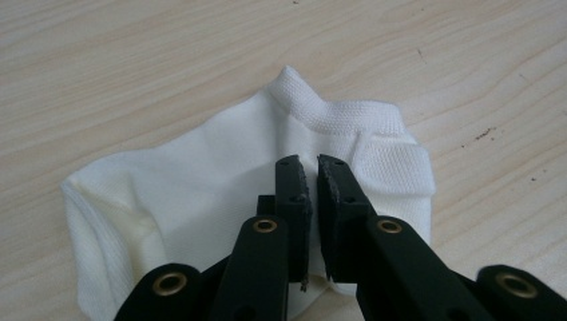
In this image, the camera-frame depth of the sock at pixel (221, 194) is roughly 10 centimeters.
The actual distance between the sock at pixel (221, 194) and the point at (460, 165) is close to 10 centimeters.
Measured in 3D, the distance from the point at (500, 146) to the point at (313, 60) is 9 centimeters.
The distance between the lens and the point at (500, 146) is 13 centimeters.
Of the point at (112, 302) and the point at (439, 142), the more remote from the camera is the point at (439, 142).
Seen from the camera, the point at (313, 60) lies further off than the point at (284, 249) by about 8 centimeters.
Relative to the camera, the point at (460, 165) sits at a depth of 12 centimeters.
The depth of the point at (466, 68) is 15 centimeters.
